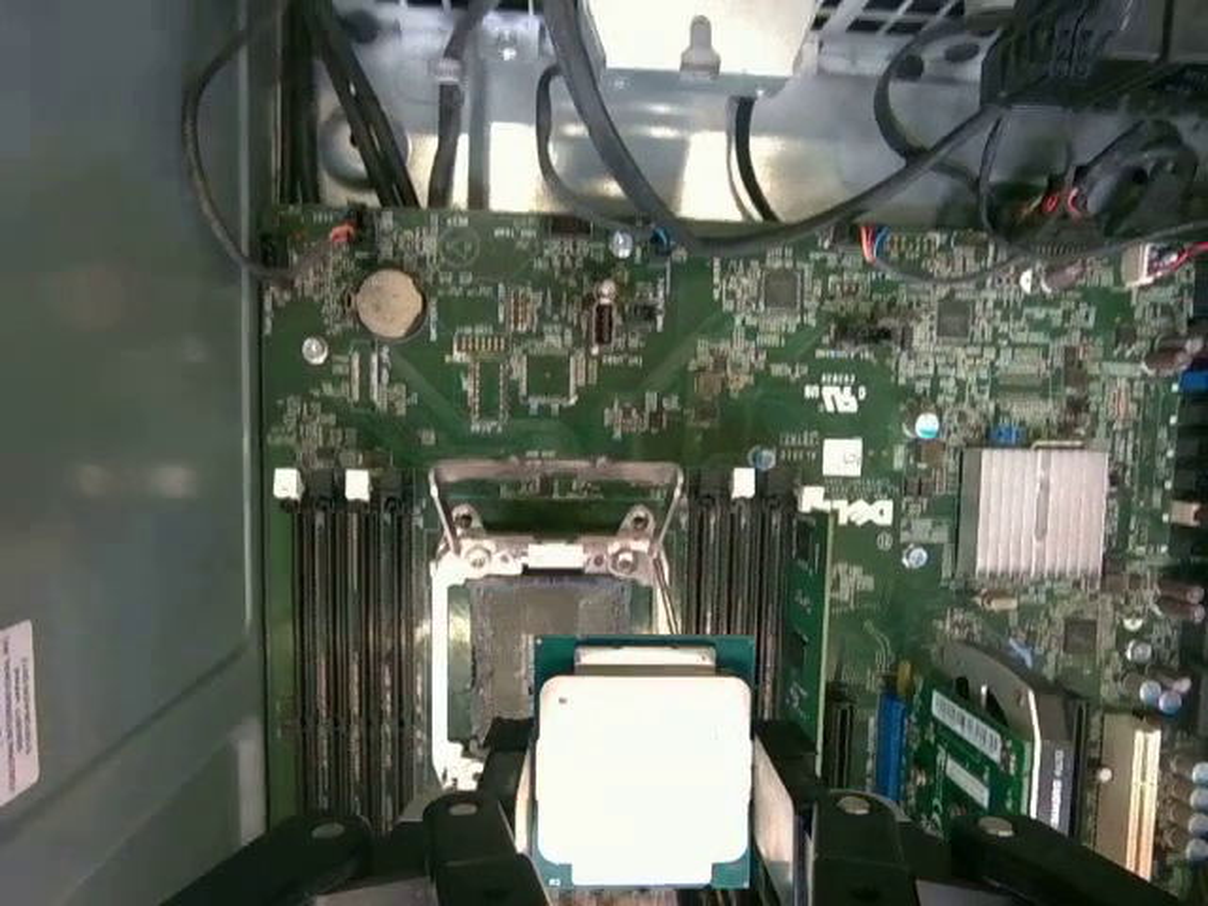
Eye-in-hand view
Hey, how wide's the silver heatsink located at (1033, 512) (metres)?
approximately 0.048 metres
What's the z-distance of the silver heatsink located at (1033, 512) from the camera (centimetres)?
approximately 24.1 centimetres
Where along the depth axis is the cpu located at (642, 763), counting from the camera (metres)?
approximately 0.142 metres
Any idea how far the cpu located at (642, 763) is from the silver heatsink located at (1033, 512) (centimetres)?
approximately 17.0 centimetres
